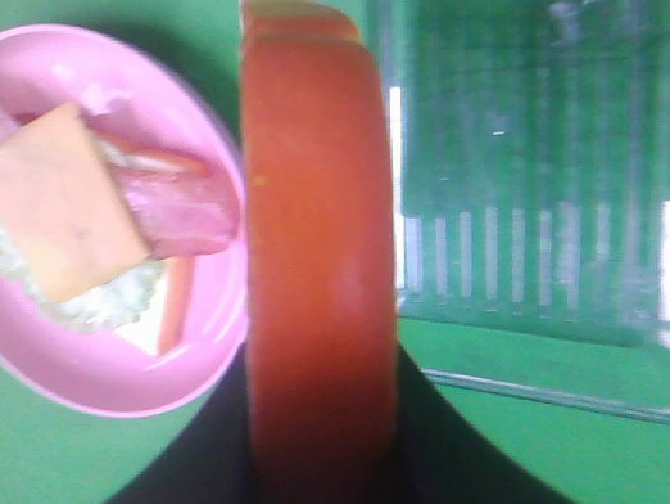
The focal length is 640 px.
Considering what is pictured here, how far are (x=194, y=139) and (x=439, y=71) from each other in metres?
0.12

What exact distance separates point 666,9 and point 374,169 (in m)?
0.22

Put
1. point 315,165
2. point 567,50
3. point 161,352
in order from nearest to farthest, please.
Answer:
point 315,165
point 567,50
point 161,352

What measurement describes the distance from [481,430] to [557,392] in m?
0.04

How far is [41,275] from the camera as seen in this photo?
1.116ft

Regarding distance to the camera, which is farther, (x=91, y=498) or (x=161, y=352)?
(x=91, y=498)

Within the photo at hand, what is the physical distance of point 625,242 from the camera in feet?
0.89

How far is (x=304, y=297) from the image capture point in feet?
0.25

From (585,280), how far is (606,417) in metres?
0.06

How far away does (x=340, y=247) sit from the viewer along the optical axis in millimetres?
75

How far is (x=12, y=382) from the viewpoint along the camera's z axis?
0.41 metres

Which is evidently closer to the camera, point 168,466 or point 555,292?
point 168,466

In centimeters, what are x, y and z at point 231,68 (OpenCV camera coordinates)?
(-5.0, -8.9, 30.8)

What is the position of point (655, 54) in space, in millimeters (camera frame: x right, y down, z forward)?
(123, -76, 252)

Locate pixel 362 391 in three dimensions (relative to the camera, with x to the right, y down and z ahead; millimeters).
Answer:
(3, 17, 78)

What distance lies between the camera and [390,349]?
0.265 ft

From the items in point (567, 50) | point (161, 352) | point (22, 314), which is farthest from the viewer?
point (22, 314)

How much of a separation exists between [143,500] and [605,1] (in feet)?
0.83

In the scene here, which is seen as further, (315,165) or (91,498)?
(91,498)

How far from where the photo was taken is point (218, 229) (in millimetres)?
324

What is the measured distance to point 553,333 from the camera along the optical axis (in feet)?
0.95

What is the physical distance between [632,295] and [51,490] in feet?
1.21

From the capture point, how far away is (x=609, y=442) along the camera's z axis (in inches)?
11.53
